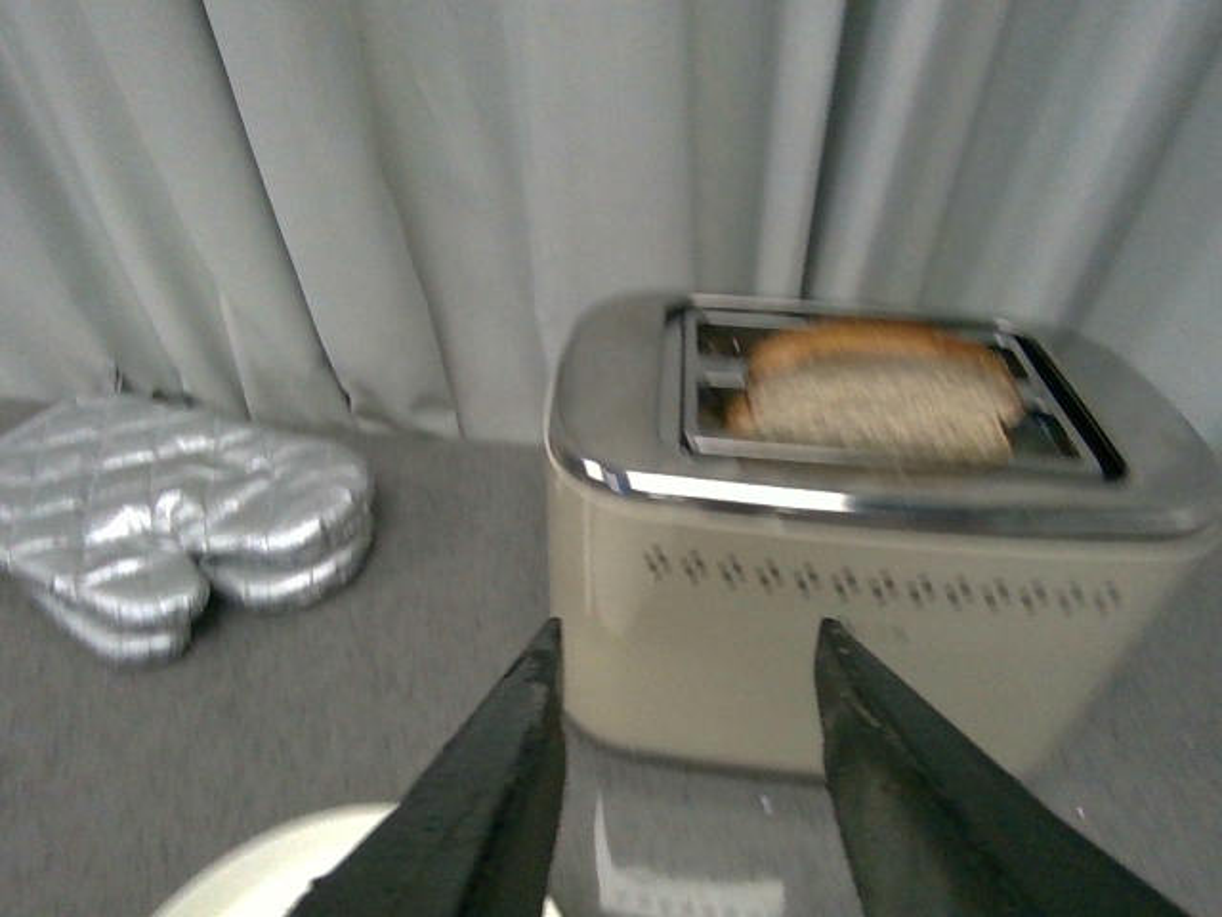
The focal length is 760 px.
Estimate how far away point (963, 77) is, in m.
0.445
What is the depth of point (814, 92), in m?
0.397
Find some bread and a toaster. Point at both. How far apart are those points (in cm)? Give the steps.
Bread: pixel (905, 390), depth ≈ 27.7 cm
Toaster: pixel (1003, 583), depth ≈ 27.7 cm
Gap across the image ≈ 7.9 cm
Depth gap = 27.7 - 27.7 = 0.0 cm
Distance = sqrt(gap across the image^2 + depth gap^2) = sqrt(7.9^2 + 0.0^2) = 7.9 cm
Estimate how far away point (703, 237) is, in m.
0.469
